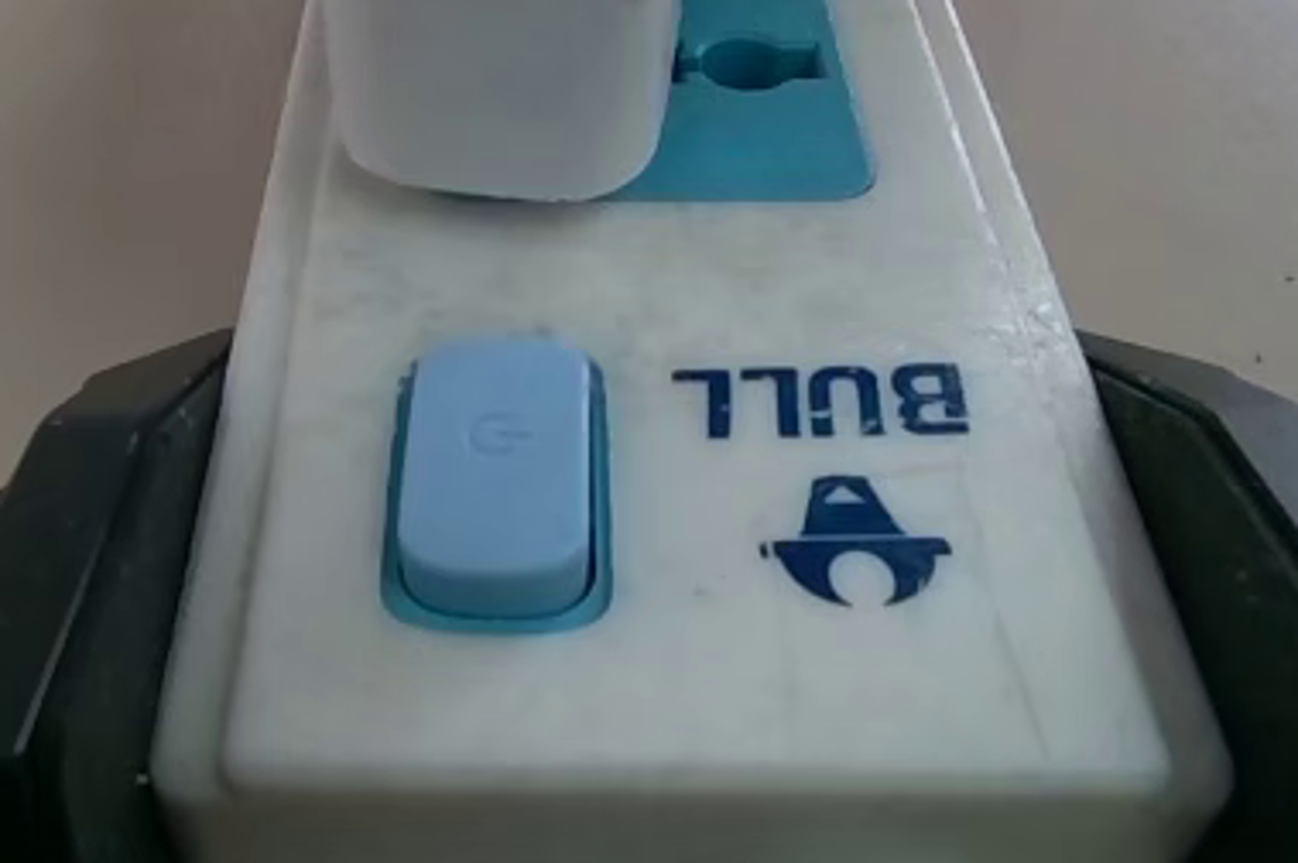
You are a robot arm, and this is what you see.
<question>What's the actual width across the blue switch? Give it in mm.</question>
<answer>12mm</answer>
<question>Give me the depth of the blue switch.
(A) 38mm
(B) 79mm
(C) 163mm</question>
<answer>B</answer>
